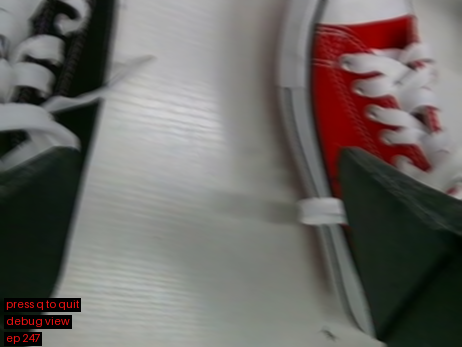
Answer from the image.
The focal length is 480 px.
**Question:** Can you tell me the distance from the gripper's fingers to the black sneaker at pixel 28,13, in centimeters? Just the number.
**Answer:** 10.1

